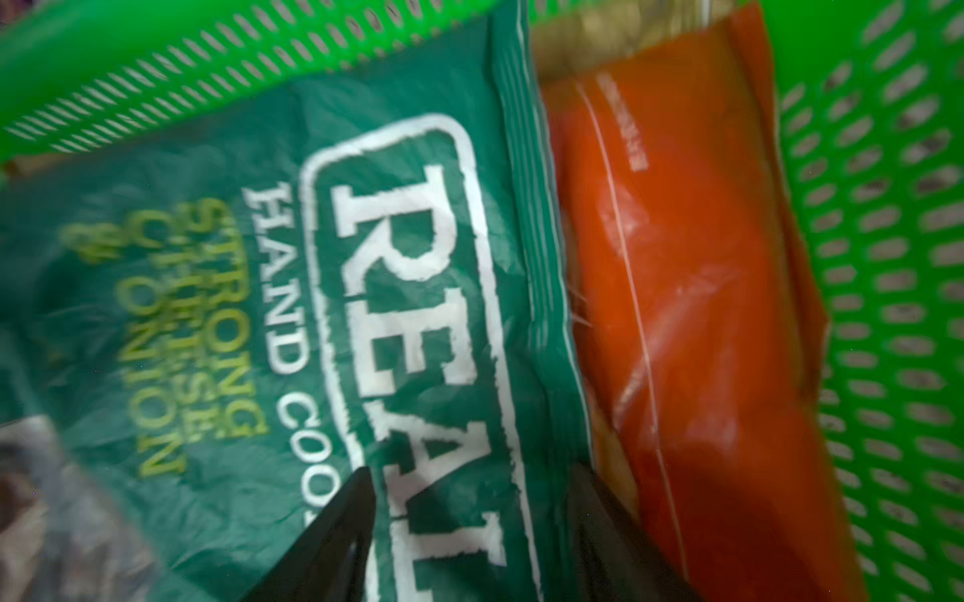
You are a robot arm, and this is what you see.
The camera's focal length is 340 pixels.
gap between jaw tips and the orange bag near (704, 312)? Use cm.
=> 7.5
